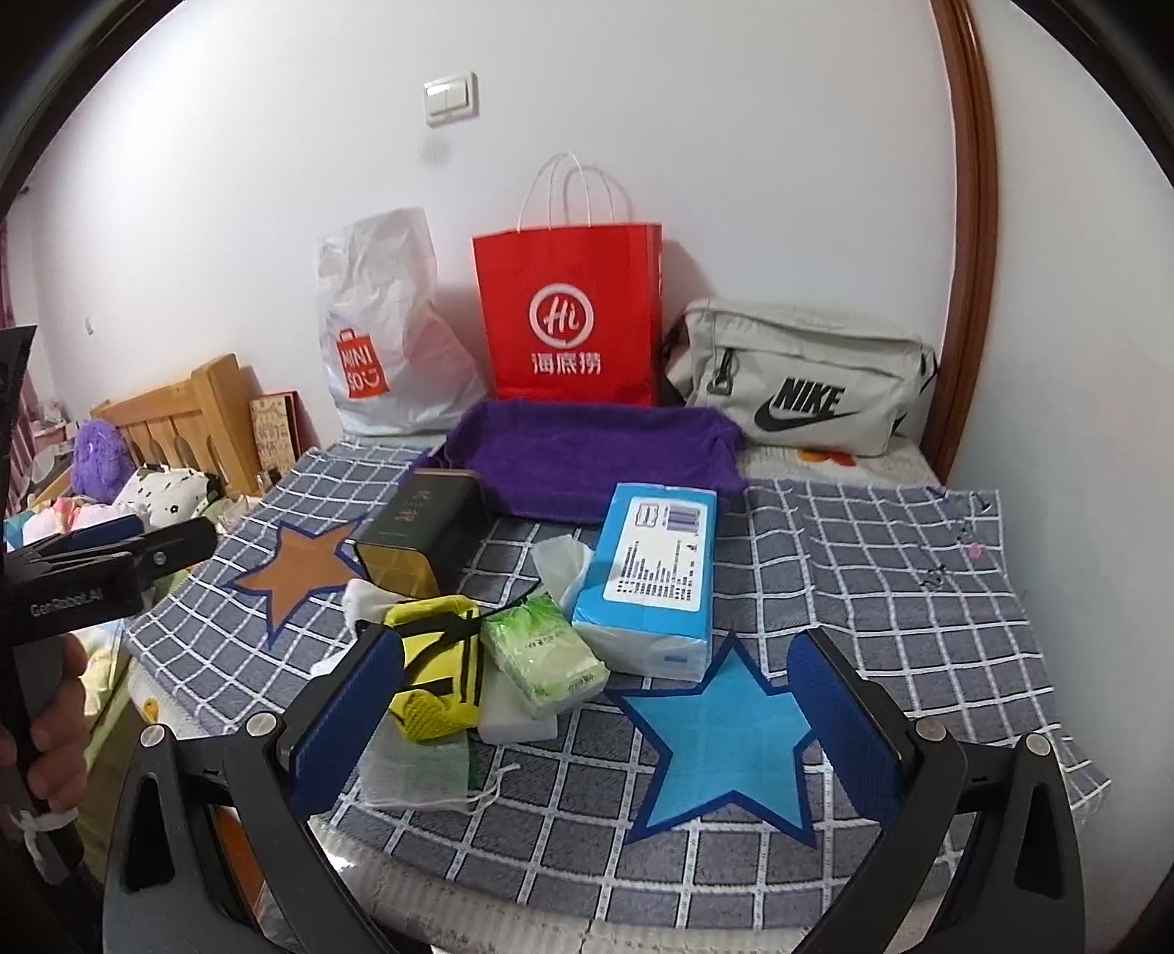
Q: In actual dimensions, is the grey Nike bag at column 792, row 376 or the blue box at column 642, row 614 shorter in length?
A: The blue box
Q: If the grey Nike bag at column 792, row 376 stays put, which way does the purple towel at column 548, row 461 go to reach it, right or left?
A: Right
Q: Taking the grey Nike bag at column 792, row 376 as the fixed target, in which direction, right or left, must the dark book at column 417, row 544 travel within the frame?
A: Right
Q: The dark book is the target. Does the purple towel at column 548, row 461 need to go farther from the camera or closer to it to reach it? Answer with one word.
A: Closer
Q: To bring the blue box at column 642, row 614 to the dark book, should the robot move it toward the left or the right side of the image?
A: Left
Q: The dark book stays put; to reach it, must the grey Nike bag at column 792, row 376 move farther from the camera or closer to it?
A: Closer
Q: With the camera as the reference point, is the grey Nike bag at column 792, row 376 farther or closer than the blue box at column 642, row 614?
A: Farther
